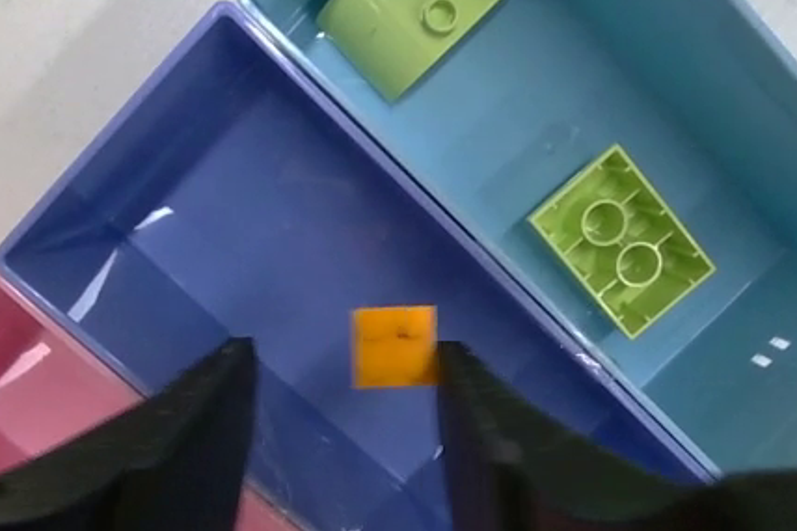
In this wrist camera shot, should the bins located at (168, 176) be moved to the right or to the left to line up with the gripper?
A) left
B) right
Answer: B
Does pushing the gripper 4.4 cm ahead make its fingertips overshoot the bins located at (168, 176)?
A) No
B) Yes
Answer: A
